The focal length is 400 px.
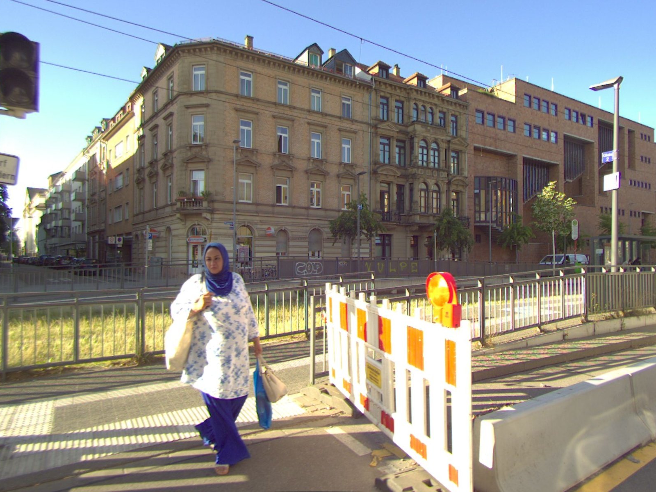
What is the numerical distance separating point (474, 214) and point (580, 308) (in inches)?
1555

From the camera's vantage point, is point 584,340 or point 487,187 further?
point 487,187

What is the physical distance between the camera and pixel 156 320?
27.4 feet

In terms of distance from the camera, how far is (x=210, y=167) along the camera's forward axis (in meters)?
28.2

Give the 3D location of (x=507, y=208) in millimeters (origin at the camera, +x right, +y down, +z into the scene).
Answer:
(19057, -3832, 43415)

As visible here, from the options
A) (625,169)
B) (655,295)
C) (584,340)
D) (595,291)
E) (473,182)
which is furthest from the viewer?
(625,169)

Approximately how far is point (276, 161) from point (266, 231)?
17.0ft

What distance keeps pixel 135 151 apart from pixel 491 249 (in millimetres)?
38095

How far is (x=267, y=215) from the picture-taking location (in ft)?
99.0

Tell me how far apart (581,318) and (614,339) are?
65cm

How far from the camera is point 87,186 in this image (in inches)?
2019

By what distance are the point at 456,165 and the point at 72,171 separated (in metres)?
49.8

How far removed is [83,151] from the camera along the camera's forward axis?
5366cm

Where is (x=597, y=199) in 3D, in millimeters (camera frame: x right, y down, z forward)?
(36983, -6070, 56322)

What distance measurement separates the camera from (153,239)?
3343cm

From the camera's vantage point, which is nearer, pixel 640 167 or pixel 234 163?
pixel 234 163

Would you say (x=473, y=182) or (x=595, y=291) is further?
(x=473, y=182)

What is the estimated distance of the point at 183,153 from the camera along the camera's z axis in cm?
2844

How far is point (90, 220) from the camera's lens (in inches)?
1947

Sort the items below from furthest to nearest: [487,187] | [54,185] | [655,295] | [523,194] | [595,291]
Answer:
1. [54,185]
2. [523,194]
3. [487,187]
4. [655,295]
5. [595,291]

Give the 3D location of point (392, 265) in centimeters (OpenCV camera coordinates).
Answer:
(308, 90, 1962)

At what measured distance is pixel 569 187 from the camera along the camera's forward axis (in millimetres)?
59350

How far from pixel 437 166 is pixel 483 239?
1180 centimetres
